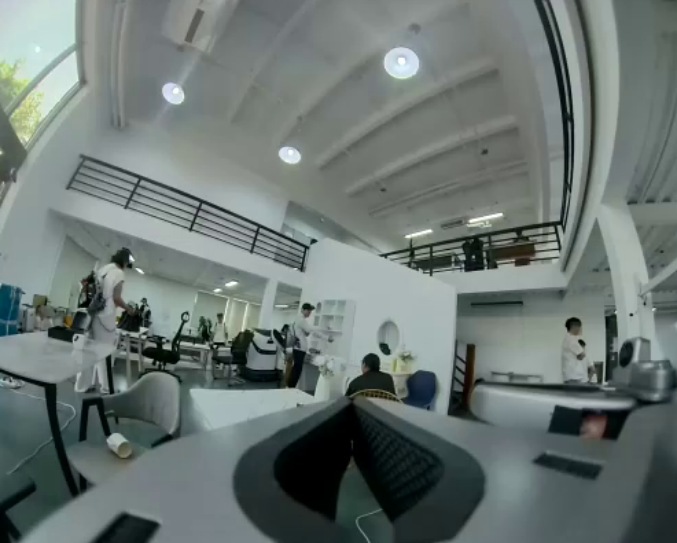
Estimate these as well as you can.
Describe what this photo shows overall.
A wide-angle view shows a bright, high-ceilinged room with white walls and an upper level behind black railings. Several people are standing around among tables and chairs, and a dark-haired person in black is near the middle with their back to the camera. Dark gripper parts show at the bottom of the picture.
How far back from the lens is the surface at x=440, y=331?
Roughly 2.6 m
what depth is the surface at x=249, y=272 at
Roughly 4.7 m
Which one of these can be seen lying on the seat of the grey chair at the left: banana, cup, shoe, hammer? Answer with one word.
Cup
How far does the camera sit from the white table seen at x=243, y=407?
Roughly 0.8 m
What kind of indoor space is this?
An open, office-like workspace
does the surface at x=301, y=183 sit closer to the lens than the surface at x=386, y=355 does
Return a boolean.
False
